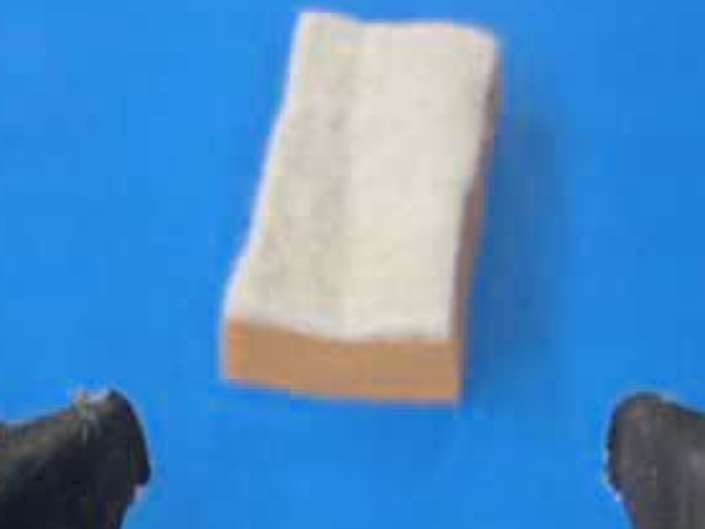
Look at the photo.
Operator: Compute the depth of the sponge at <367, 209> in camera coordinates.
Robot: 0.414 metres, roughly.
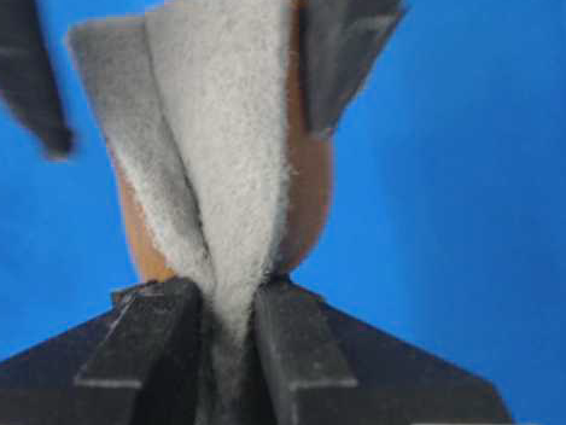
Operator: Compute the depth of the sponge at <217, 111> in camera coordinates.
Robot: 0.146 metres, roughly.
